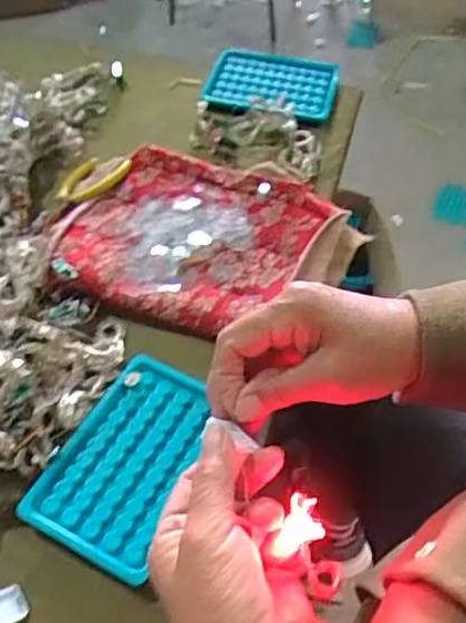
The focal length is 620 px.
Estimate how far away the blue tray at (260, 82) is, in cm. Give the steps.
Opposite edges: (208, 75), (336, 96)
Real size ≈ 13.6 cm
Size in pixels = √((336 − 208)² + (96 − 75)²) = 130 px
Distance = focal length × real size / size in pixels = 620 × 13.6 / 130 = 64.9 cm
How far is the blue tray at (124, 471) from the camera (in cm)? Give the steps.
Opposite edges: (186, 375), (76, 555)
Real size ≈ 13.9 cm
Size in pixels = √((186 − 76)² + (555 − 375)²) = 211 px
Distance = focal length × real size / size in pixels = 620 × 13.9 / 211 = 40.8 cm
